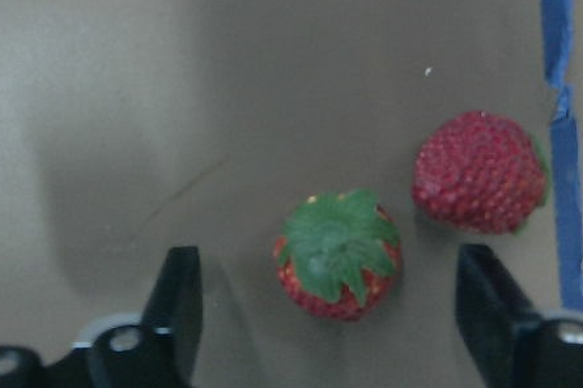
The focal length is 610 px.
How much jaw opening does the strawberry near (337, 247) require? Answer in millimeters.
Approx. 30 mm.
